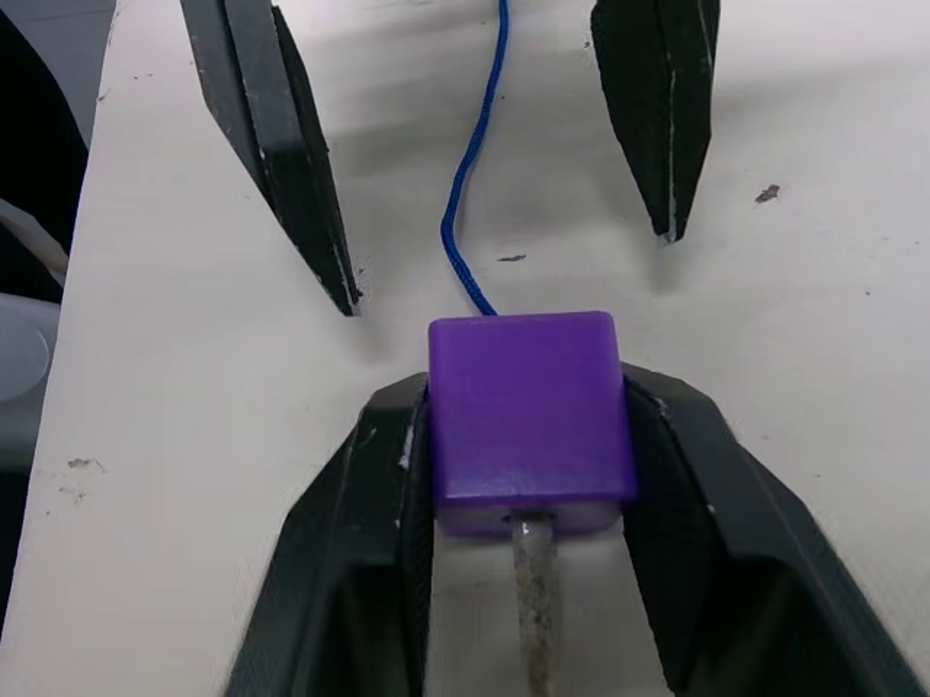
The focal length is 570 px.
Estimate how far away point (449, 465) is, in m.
0.078
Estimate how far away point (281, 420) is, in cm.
11.0
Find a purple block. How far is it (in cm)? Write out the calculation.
Pixel: (529, 421)
Edges: (432, 430), (627, 420)
Apparent size = sqrt((627 - 432)^2 + (430 - 420)^2) = 195 px
Real size ≈ 2.8 cm
Depth = focal length * real size / apparent size = 570 * 2.8 / 195 = 8.2 cm
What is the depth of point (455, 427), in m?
0.081
